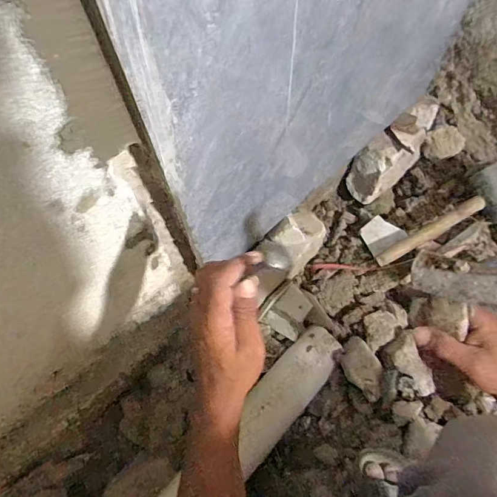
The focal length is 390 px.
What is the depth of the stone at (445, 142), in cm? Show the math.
Opposite edges: (425, 142), (465, 142)
Real size ≈ 8.6 cm
Apparent size = 465 − 425 = 40 px
Depth = focal length × real size ÷ apparent size = 390 × 8.6 ÷ 40 = 83.8 cm
